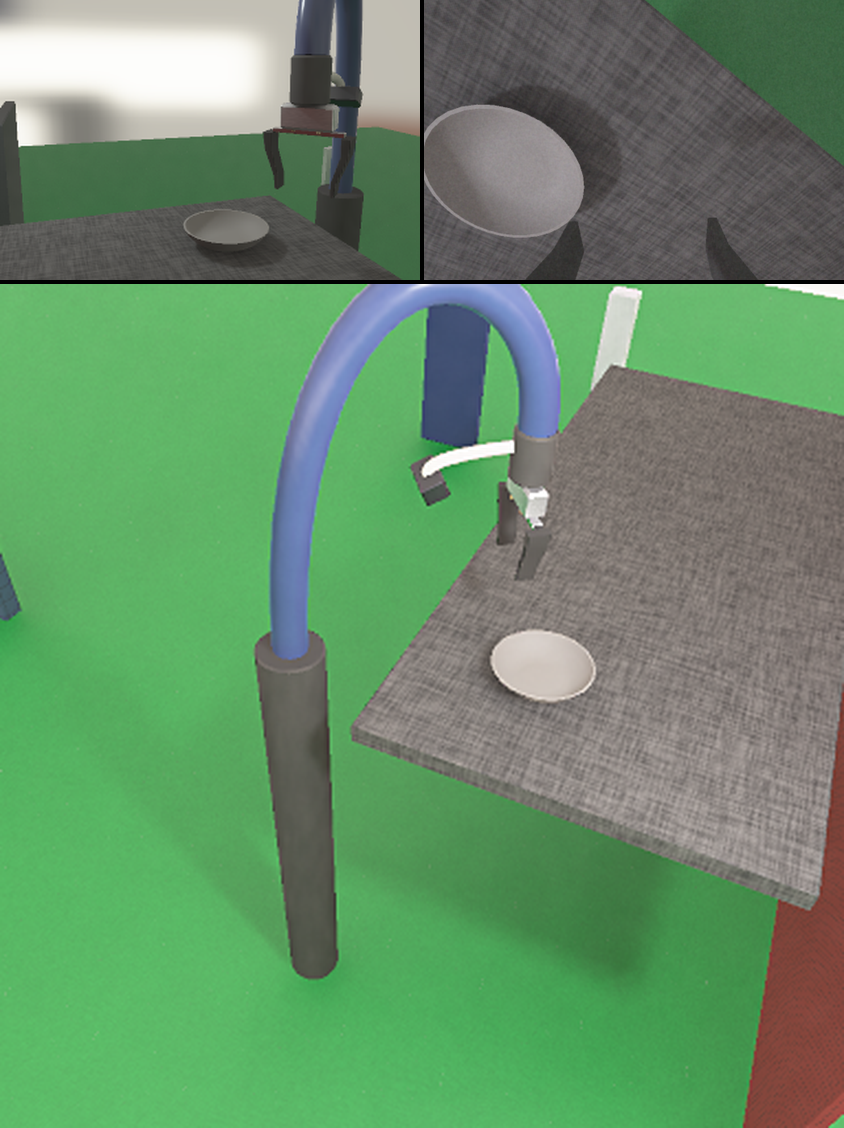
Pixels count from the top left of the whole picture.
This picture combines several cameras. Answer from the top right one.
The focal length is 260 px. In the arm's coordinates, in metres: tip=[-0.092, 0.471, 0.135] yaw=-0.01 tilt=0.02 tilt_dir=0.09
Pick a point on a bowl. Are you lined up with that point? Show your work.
Bowl: at (501, 170)
Spot straight below the gripper: (646, 150)
Gap right in the picture: about -0.135 m
Gap up in the picture: about -0.013 m
Picture right, in the arm's axes = (cos(yaw), sin(yaw)) = (cos(-0.01), sin(-0.01)) = (1.000, -0.010)
Picture up, in the arm's axes = (-sin(yaw), cos(yaw)) = (0.010, 1.000)
Move = gap right * picture right + gap up * picture up = -0.135 * (1.000, -0.010) + (-0.013) * (0.010, 1.000) = (-0.135, -0.012) m
Goal = tip + move = (-0.092, 0.471) + (-0.135, -0.012) = (-0.227, 0.459) m
Length of the move = sqrt((-0.135)^2 + (-0.012)^2) = 0.136 m
Lined up (within 0.02 m)? 0.136 >= 0.02, so no
